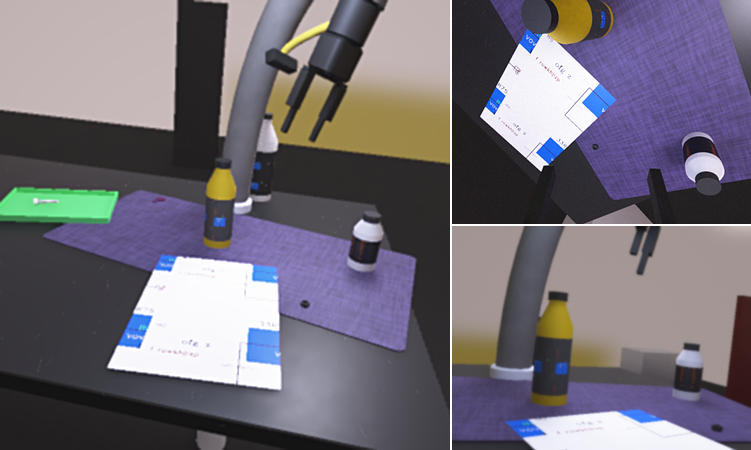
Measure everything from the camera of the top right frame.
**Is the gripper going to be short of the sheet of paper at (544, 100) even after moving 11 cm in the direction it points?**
Yes.

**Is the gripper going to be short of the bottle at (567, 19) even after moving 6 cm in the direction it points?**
Yes.

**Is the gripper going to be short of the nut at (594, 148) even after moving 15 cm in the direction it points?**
Yes.

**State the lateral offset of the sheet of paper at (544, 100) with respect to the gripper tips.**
Left by 12.8 cm.

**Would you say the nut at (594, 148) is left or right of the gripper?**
Left.

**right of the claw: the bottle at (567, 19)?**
No.

